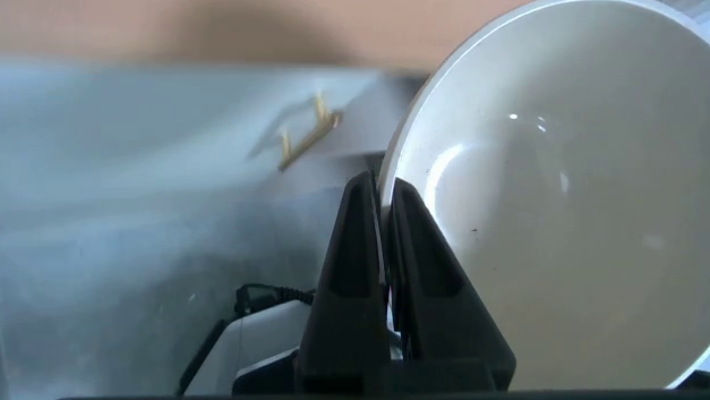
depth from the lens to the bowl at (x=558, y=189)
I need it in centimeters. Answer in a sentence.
I'd estimate 19.2 cm.
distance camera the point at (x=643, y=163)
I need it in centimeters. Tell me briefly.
Maybe 17.6 cm.
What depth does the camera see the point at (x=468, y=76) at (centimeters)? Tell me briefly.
About 15.2 cm from the camera.
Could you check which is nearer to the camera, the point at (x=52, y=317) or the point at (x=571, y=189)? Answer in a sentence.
The point at (x=571, y=189) is closest.
